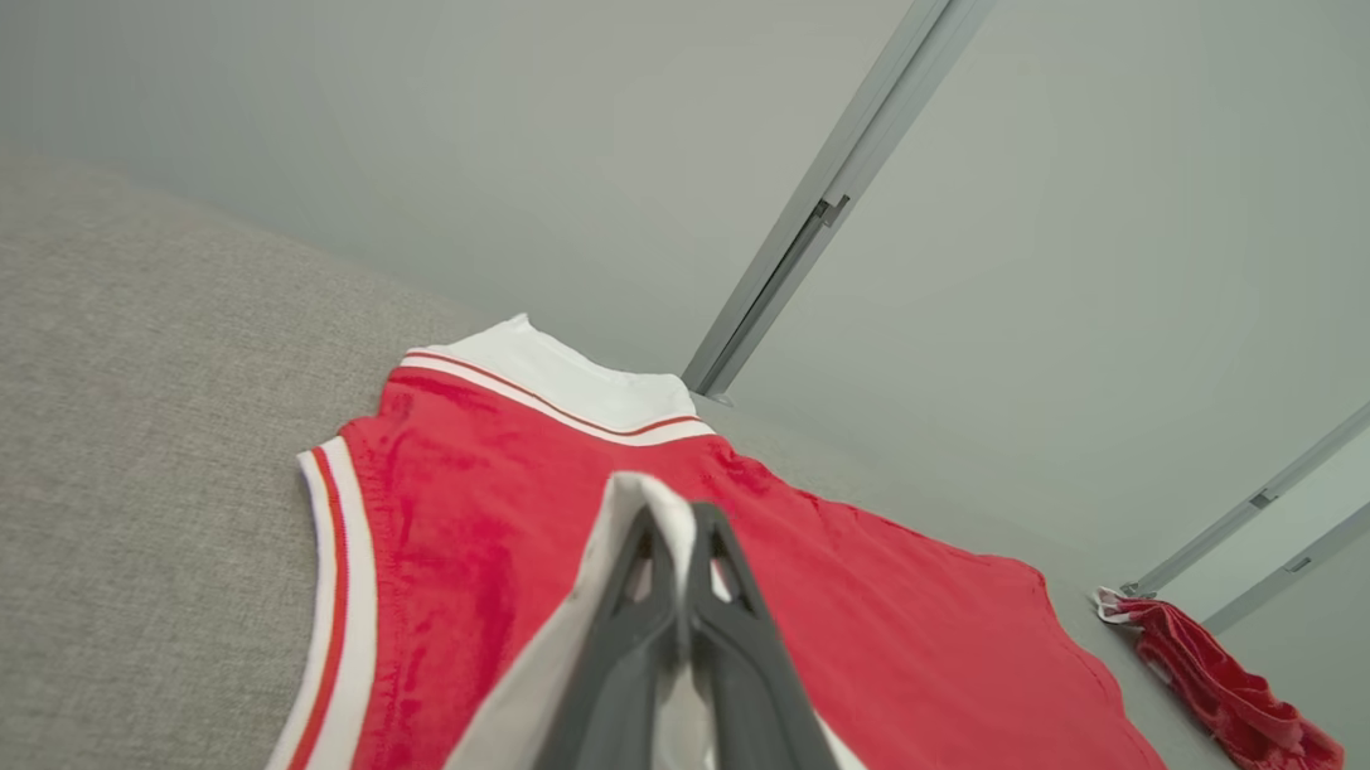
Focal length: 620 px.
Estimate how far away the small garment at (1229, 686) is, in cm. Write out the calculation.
Physical size ≈ 4.6 cm
Edge pixels: (1200, 720), (1245, 669)
Size in pixels = √((1245 − 1200)² + (720 − 669)²) = 68 px
Depth = focal length × physical size ÷ size in pixels = 620 × 4.6 ÷ 68 = 41.9 cm
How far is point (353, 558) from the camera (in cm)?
17.8
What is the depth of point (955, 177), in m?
0.647
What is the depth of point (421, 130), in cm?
53.2
